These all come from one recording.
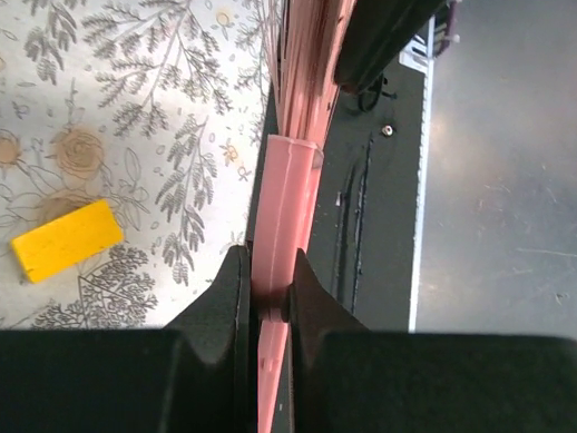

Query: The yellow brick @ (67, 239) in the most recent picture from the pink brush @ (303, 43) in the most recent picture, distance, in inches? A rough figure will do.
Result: 7 inches
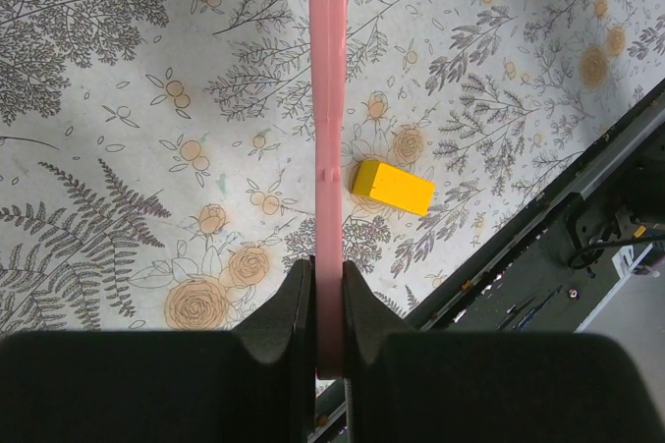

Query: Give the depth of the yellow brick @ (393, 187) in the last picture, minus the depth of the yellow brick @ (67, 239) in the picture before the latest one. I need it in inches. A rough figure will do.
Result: 2 inches
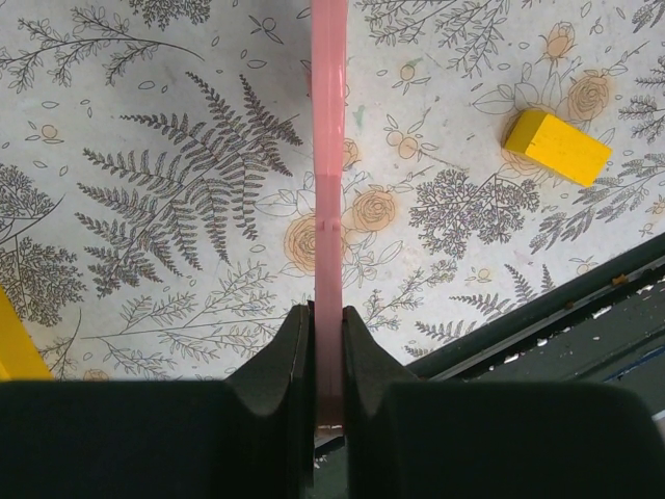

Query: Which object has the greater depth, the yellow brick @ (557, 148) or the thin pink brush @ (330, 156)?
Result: the yellow brick
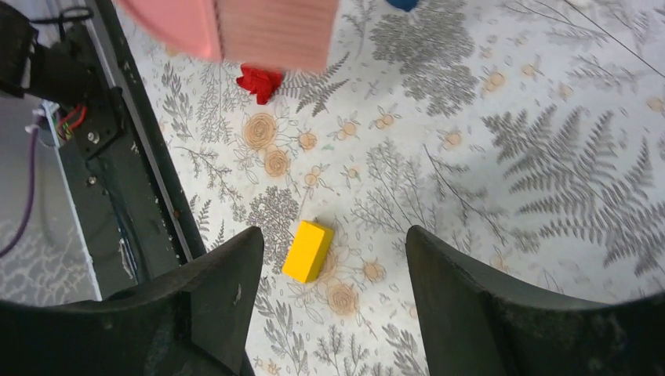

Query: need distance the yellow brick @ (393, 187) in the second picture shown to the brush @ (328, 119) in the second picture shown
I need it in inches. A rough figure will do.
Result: 7 inches
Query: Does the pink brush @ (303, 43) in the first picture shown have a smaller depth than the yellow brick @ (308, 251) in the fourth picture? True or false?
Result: true
